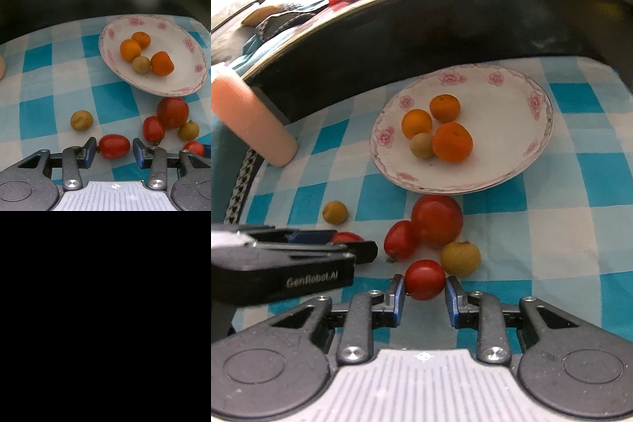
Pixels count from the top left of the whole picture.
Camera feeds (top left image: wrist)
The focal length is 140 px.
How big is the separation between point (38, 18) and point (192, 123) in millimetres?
326

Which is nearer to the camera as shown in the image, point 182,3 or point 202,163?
point 202,163

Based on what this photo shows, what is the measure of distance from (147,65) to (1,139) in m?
0.237

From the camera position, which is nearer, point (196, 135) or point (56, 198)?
point (56, 198)

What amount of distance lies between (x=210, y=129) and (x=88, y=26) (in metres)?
0.291

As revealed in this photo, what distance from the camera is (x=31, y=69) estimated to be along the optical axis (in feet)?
0.705

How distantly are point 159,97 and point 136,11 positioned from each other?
0.682 feet

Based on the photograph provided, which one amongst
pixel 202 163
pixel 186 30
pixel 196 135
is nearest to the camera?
pixel 202 163

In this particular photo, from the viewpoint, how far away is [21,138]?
168 millimetres

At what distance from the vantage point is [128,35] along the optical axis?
235 millimetres

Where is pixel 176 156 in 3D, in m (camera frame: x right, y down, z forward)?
(0.052, 0.038, 0.092)

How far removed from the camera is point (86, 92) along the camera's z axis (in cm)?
20.0

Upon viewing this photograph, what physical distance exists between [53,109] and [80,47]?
0.120 meters

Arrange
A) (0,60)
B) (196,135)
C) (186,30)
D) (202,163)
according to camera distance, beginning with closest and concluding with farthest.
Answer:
(202,163), (196,135), (0,60), (186,30)

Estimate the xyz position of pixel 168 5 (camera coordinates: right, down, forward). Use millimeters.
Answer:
(143, -237, 252)

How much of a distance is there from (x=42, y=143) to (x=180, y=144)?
185 mm

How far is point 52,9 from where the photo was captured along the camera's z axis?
21.8 centimetres

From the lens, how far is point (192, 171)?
0.058 metres

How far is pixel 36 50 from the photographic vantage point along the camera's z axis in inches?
9.18

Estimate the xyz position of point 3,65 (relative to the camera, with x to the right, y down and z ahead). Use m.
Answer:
(-0.184, -0.072, 0.201)

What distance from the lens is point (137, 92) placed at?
0.667 feet

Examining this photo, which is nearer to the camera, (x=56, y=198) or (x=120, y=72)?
(x=56, y=198)

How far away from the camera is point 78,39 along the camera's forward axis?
24.4 centimetres
